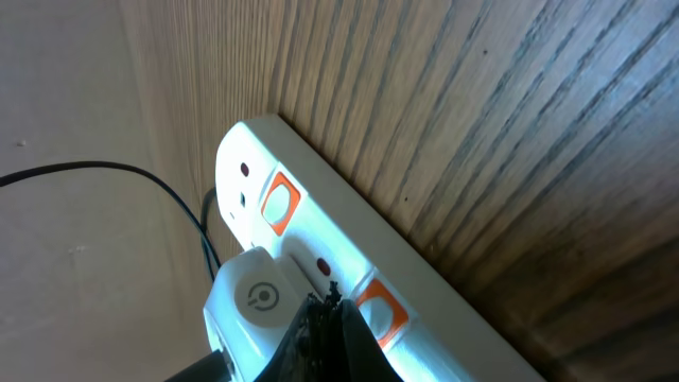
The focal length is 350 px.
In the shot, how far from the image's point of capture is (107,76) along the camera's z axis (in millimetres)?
349

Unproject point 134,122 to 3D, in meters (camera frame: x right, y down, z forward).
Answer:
(-0.236, -0.078, 0.399)

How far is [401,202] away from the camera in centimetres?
11.5

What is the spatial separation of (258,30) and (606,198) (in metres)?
0.14

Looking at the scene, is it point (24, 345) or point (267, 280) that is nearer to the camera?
point (267, 280)

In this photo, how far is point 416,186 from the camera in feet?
0.35

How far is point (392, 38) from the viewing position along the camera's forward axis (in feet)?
0.32

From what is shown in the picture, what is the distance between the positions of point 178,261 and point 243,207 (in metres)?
0.40

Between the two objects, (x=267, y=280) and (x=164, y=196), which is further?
(x=164, y=196)

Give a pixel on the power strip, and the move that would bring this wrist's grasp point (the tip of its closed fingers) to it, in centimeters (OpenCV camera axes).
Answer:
[446, 319], offset (3.2, 0.3, 0.3)

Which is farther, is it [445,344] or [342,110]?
[342,110]

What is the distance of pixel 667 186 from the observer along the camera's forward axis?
6.1cm

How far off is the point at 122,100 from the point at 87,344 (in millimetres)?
528

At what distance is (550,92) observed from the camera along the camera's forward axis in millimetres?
71

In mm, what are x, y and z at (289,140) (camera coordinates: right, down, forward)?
(-20, -20, 143)

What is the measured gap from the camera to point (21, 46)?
0.29m

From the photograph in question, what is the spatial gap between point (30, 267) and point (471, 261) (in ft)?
1.88

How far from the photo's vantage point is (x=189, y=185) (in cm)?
31.8
